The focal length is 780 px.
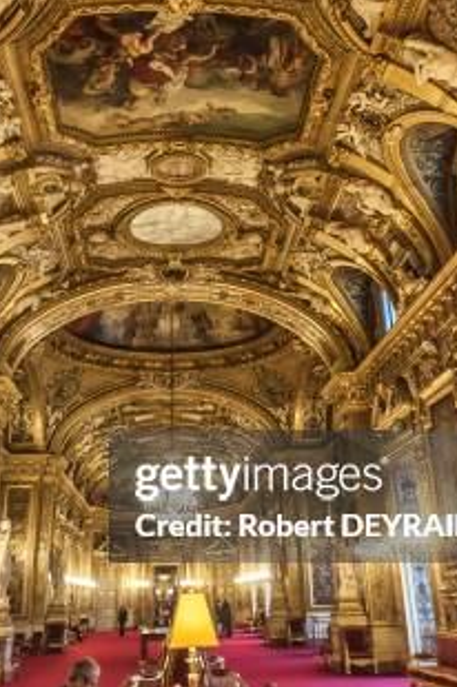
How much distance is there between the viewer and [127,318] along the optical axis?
25.6 meters

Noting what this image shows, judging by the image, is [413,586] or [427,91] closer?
[427,91]

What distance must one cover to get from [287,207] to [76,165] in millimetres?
4236

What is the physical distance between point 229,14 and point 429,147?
412 cm

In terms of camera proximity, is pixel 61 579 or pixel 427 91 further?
pixel 61 579

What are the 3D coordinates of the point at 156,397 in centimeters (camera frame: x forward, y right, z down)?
(2888, -264, 192)

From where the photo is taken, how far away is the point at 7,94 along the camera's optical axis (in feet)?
37.6

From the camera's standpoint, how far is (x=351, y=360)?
63.3 feet

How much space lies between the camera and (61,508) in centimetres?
3135

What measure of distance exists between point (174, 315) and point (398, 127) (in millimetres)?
14457

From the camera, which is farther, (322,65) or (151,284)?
(151,284)

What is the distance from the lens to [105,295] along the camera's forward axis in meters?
19.9

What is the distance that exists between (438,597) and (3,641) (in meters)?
8.78

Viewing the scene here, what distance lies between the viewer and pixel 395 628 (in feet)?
55.8

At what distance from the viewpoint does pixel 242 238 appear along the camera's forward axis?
17.8m

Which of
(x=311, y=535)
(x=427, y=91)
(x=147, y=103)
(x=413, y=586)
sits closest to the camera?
(x=427, y=91)

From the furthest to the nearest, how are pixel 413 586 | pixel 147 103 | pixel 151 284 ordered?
pixel 151 284 → pixel 413 586 → pixel 147 103

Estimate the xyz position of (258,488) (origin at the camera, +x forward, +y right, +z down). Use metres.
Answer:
(33.88, 1.25, 6.04)

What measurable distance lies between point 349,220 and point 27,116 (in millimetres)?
6462

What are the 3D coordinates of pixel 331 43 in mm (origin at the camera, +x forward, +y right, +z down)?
(10700, 1450, -4227)

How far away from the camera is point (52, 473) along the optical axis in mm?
25829

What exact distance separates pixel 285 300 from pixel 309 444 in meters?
7.44

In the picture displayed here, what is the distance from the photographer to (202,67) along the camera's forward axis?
11.8 m
